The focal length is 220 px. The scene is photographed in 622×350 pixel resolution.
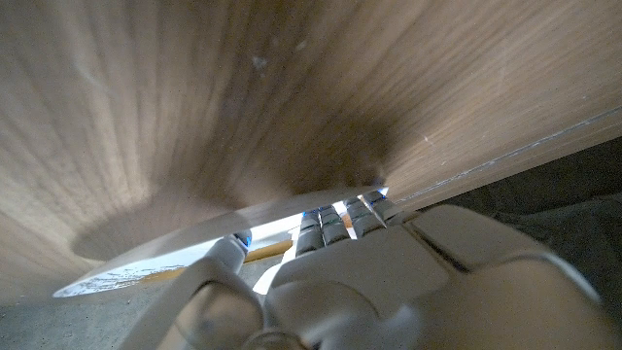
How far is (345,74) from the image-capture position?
2.24 inches

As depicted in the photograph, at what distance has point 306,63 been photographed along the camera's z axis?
0.052m

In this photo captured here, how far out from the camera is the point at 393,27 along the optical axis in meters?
0.048

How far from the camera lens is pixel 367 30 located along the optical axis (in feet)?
0.157

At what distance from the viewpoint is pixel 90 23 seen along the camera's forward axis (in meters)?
0.038
